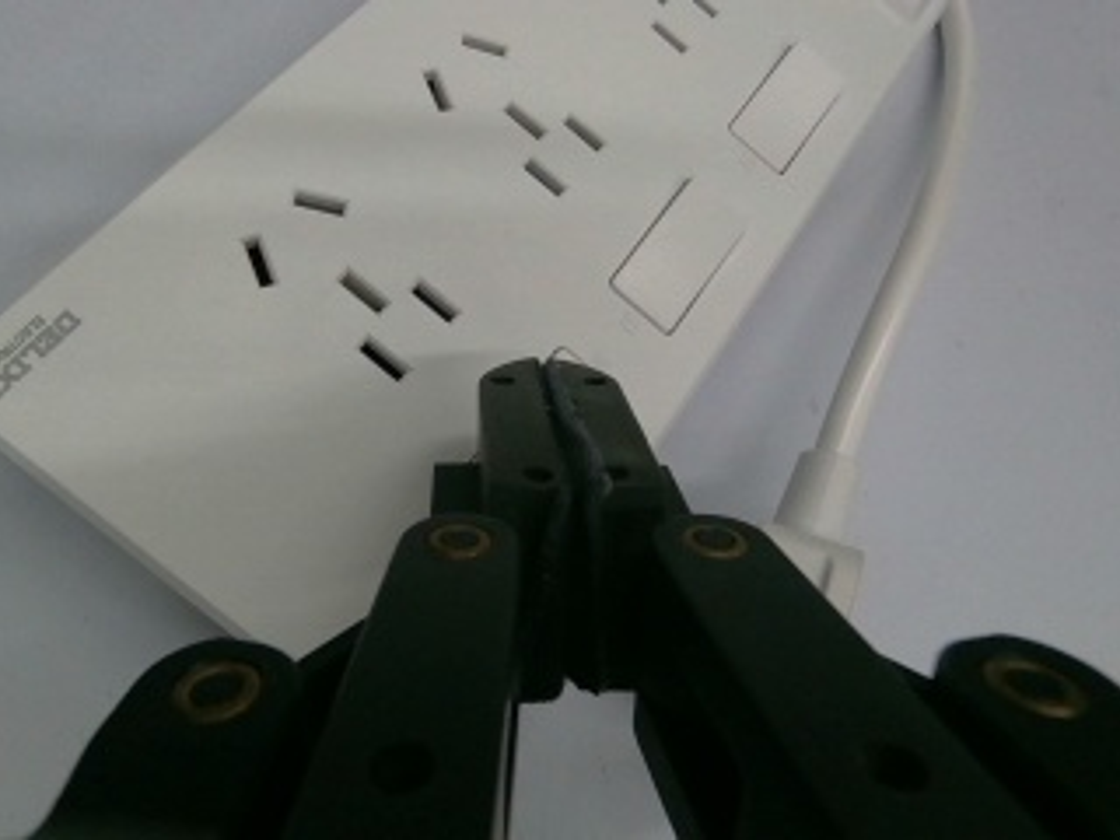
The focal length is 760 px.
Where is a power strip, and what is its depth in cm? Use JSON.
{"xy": [519, 180], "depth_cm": 12.9}
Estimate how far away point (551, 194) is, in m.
0.130
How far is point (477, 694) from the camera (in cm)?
5.6
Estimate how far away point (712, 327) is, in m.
0.132
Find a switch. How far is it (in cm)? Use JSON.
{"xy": [785, 110], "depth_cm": 14.9}
